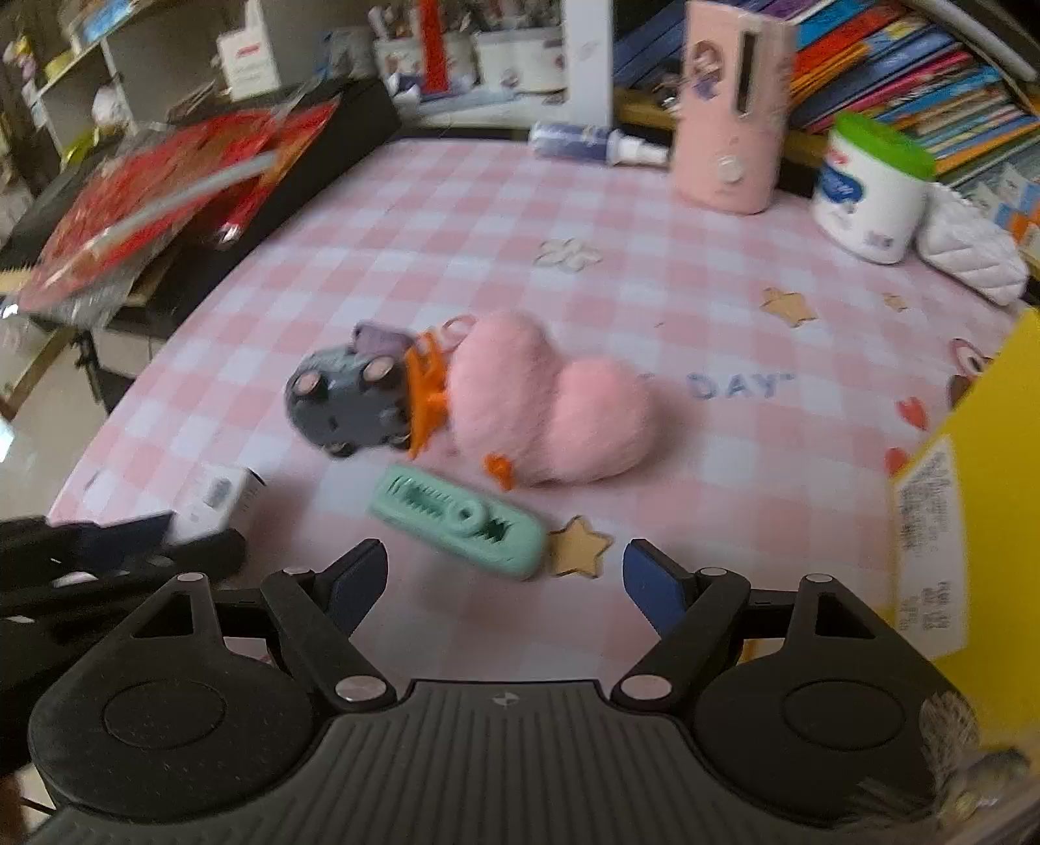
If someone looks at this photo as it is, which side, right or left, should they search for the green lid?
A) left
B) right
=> B)
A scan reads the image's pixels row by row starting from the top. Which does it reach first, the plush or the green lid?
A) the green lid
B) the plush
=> A)
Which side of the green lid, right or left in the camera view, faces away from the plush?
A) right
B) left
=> A)
